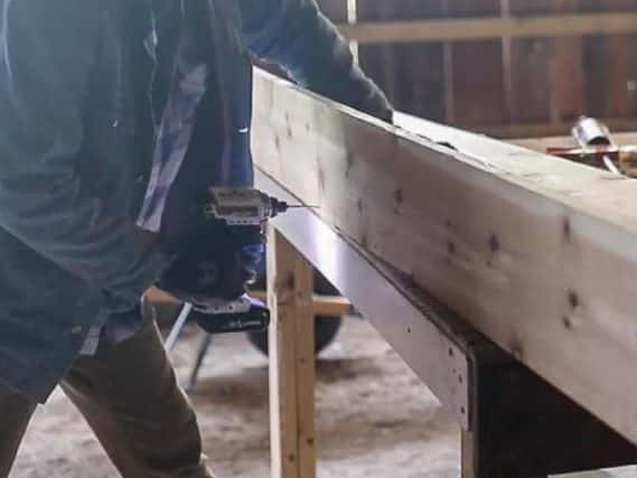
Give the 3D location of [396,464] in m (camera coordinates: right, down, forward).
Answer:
(0.21, 0.59, 3.43)

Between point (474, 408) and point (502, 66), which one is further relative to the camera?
point (502, 66)

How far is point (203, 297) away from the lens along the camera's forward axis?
2193 mm

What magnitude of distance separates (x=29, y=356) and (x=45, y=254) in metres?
0.20

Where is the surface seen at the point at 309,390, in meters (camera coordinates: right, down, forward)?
(-0.02, 0.29, 2.54)

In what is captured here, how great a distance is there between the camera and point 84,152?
199cm

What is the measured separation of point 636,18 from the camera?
5.13 metres

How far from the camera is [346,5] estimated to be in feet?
16.5

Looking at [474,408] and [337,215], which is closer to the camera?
[474,408]

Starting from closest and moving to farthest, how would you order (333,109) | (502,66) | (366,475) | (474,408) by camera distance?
(474,408), (333,109), (366,475), (502,66)

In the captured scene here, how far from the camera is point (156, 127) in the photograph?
6.93 feet

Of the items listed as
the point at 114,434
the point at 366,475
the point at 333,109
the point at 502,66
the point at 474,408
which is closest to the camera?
the point at 474,408

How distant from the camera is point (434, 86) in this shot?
5148 millimetres

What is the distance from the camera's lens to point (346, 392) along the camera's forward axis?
398 cm

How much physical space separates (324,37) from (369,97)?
0.47 feet

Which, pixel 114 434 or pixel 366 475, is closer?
pixel 114 434

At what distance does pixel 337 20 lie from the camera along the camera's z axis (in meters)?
5.01

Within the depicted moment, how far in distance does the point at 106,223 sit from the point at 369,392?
214cm

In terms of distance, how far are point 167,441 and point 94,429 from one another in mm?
141

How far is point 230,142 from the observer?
7.33 ft

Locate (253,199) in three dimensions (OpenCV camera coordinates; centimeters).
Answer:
(-10, -6, 206)

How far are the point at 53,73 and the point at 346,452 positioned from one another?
1.92 m
